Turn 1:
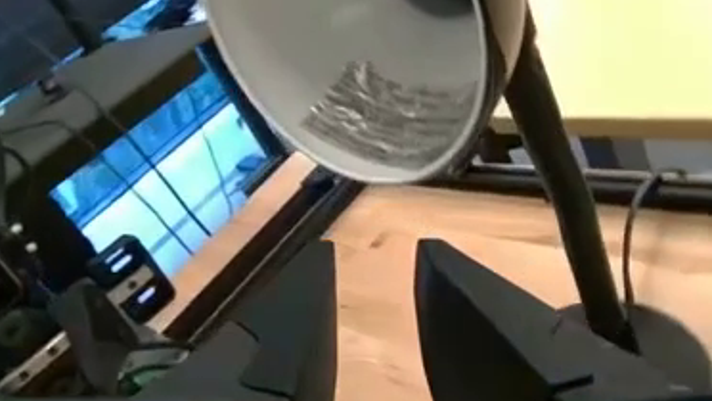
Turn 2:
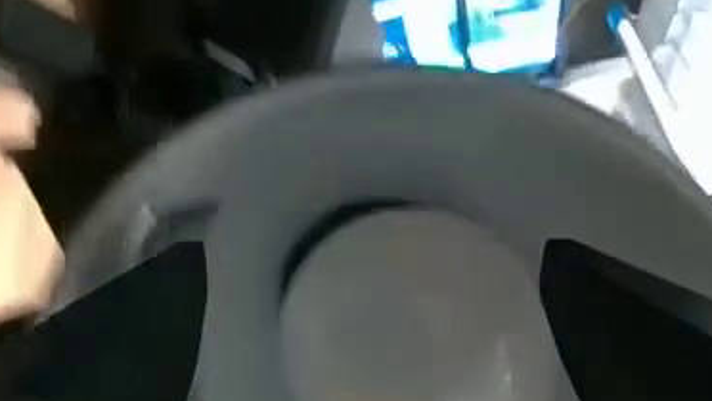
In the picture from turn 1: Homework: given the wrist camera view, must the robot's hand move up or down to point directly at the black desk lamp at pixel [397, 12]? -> up
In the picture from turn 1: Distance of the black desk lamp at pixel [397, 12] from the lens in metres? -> 0.244 metres
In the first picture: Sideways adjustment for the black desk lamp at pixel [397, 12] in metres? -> 0.019 metres right
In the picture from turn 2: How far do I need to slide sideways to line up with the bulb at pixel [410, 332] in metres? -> 0.010 metres right
